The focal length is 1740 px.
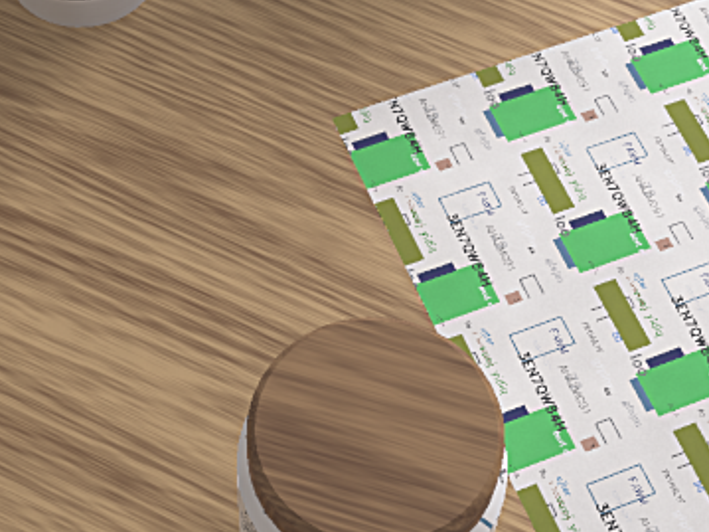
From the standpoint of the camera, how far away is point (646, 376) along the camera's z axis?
533 millimetres

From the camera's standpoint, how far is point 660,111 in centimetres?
58.2

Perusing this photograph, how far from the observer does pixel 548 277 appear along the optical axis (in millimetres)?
549

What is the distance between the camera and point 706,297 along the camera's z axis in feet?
1.80

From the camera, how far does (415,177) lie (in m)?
0.57

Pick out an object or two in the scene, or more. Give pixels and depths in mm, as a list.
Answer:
- jar [368,497]: 402 mm
